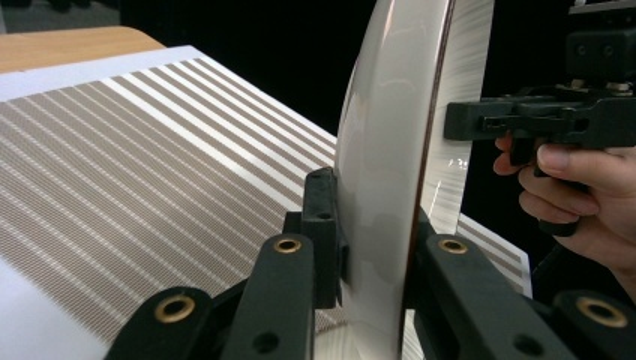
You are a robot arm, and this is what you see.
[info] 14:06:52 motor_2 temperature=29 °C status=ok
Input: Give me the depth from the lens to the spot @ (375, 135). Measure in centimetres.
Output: 7.2 centimetres
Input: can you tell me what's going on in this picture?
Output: a black gripper is holding a glossy pale object upright over a striped sheet, while a hand on the right holds another black gripper-like device against its other side.
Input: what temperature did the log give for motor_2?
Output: the log gave 29 °C for motor_2.
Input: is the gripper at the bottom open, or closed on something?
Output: closed on a pale glossy object
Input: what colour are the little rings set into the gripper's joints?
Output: brass or gold
